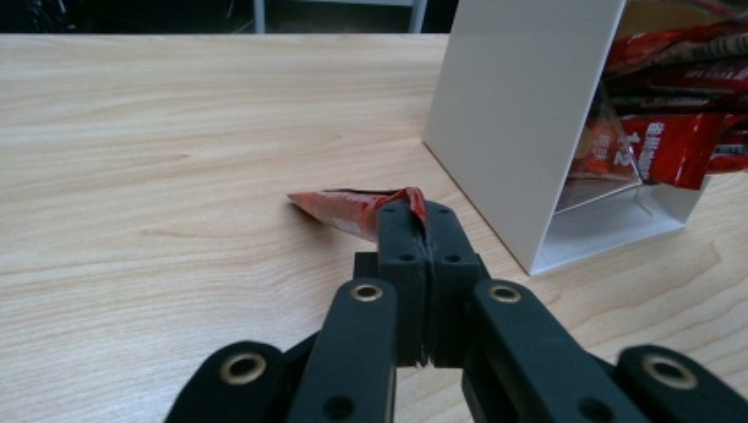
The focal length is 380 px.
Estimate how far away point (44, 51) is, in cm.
28.7
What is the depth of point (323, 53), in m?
0.36
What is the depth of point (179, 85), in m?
0.28
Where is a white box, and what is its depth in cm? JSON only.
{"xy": [528, 46], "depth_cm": 17.5}
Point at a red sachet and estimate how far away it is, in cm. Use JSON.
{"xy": [674, 140], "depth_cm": 13.9}
